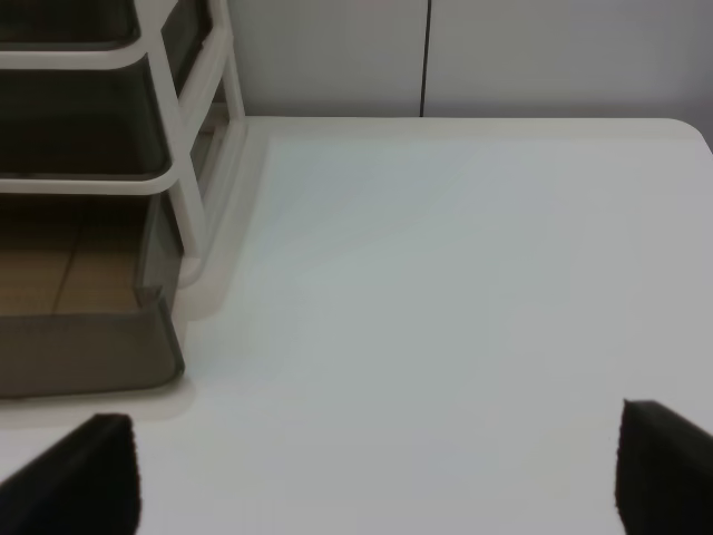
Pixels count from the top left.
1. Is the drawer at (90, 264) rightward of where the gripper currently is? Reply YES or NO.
NO
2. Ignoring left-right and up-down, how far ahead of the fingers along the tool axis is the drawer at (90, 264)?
Approximately 344 millimetres.
